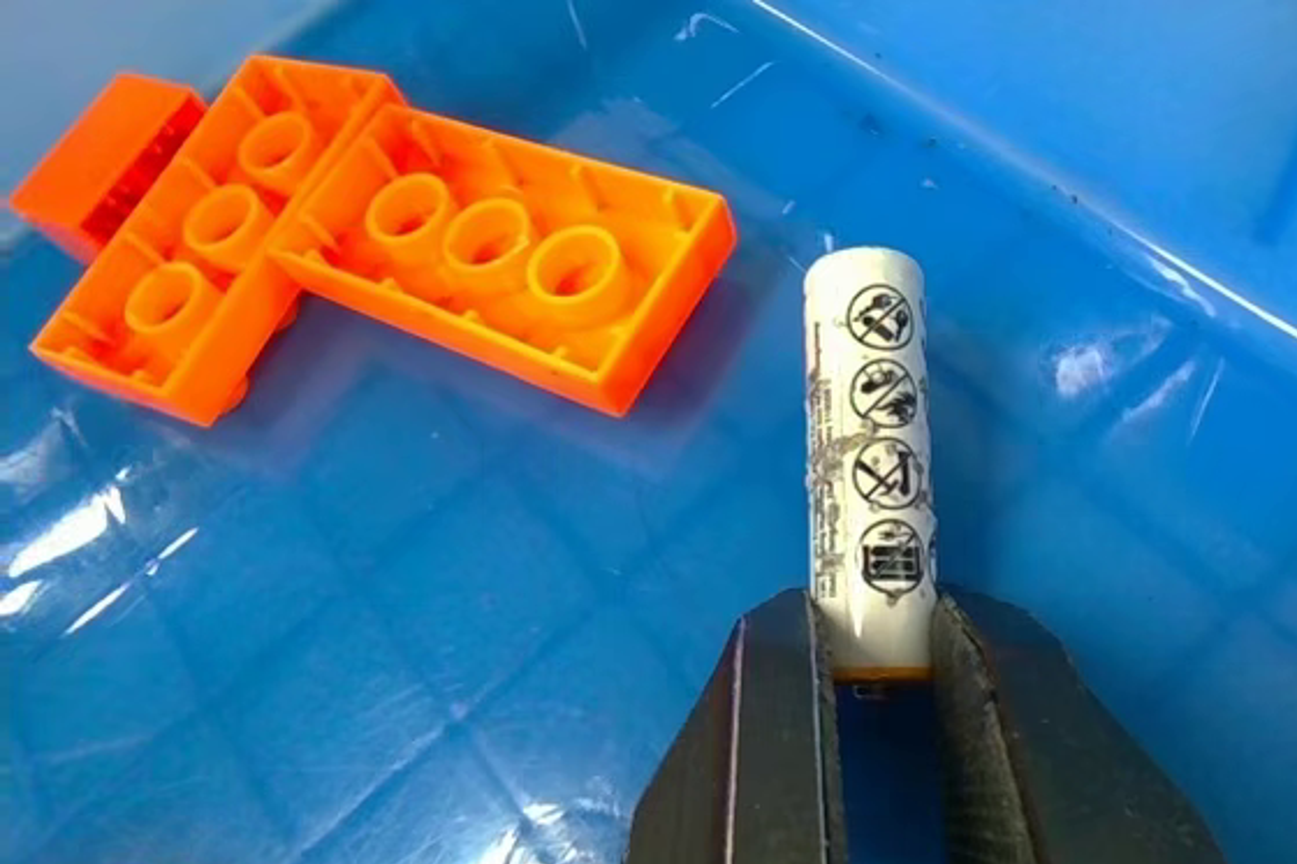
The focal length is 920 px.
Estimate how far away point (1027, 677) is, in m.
0.075
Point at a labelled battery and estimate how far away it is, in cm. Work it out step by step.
Location: (872, 520)
Edges: (865, 248), (876, 679)
Size in pixels = sqrt((876 - 865)^2 + (679 - 248)^2) = 431 px
Real size ≈ 4.9 cm
Depth = focal length * real size / size in pixels = 920 * 4.9 / 431 = 10.5 cm
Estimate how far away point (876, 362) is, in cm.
10.1
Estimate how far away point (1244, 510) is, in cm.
10.6
